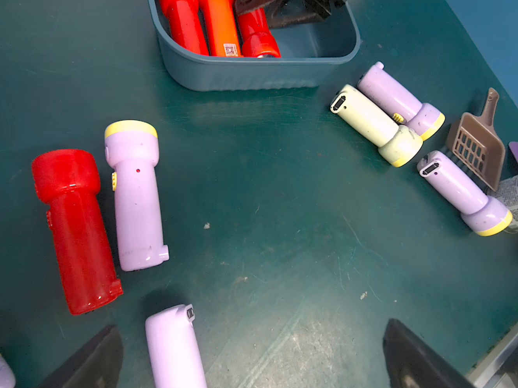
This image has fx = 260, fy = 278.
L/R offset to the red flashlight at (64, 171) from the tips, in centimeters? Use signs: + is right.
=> -14.2
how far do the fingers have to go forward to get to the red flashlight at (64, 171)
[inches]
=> 4.5
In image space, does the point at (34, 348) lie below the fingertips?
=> yes
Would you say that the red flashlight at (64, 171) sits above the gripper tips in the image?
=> yes
